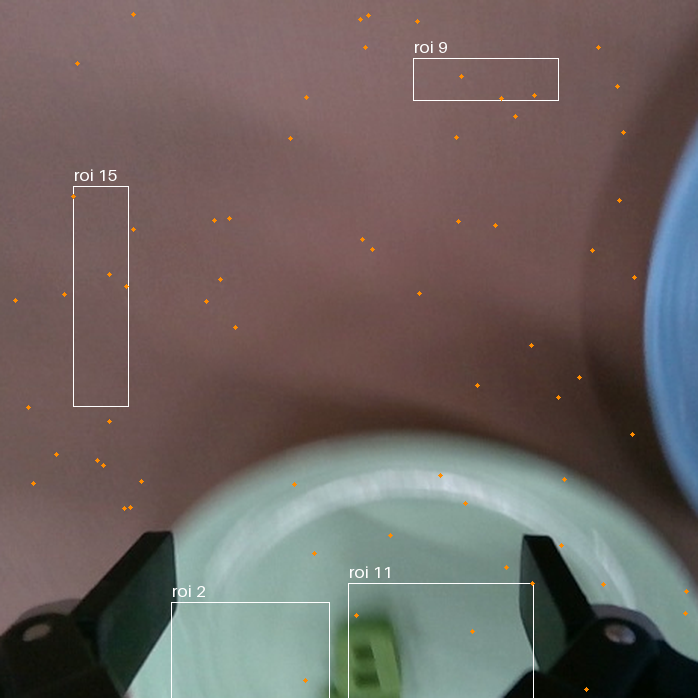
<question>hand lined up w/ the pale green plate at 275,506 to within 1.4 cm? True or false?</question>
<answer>false</answer>
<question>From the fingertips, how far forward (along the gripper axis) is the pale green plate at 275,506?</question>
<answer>2.8 cm</answer>
